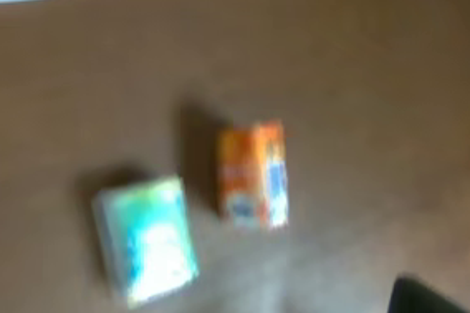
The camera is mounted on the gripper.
width of the small box located at (252, 168) (cm) ... 5
camera range to the small box located at (252, 168) (cm) ... 40
